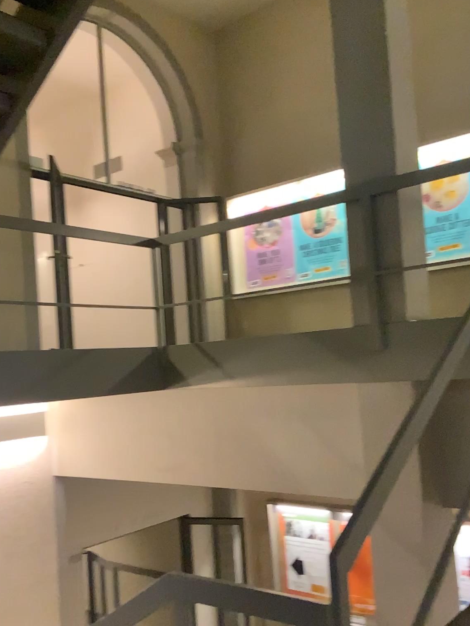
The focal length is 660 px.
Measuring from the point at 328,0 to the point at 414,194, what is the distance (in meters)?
1.40

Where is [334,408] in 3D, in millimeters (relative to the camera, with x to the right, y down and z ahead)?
(684, 653, 4499)

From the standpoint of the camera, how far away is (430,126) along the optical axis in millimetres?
4263

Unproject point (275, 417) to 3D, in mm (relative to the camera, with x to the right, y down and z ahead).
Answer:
(299, 764, 4798)

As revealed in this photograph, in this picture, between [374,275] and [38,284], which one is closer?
[374,275]

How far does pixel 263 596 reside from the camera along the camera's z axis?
200cm

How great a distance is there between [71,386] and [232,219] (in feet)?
5.39

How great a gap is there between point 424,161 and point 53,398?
9.52 feet

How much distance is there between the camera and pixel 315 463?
4.73 meters

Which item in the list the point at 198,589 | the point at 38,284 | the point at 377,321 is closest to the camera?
the point at 198,589

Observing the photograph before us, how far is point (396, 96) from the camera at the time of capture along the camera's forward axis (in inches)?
165

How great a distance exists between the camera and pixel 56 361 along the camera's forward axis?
462cm

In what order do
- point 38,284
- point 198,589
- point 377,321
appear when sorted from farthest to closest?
point 38,284 > point 377,321 > point 198,589

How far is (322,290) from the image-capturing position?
4.28 m

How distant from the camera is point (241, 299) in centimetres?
463

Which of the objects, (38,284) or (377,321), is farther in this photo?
(38,284)

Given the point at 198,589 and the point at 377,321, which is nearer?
the point at 198,589

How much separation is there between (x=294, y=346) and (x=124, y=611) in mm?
2585

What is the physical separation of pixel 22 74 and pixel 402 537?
320 cm

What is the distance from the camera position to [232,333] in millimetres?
4787

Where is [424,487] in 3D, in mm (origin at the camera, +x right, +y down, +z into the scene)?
(1194, 1107, 4111)

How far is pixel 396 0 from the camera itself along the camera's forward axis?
4210 mm

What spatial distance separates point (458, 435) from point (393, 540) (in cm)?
75
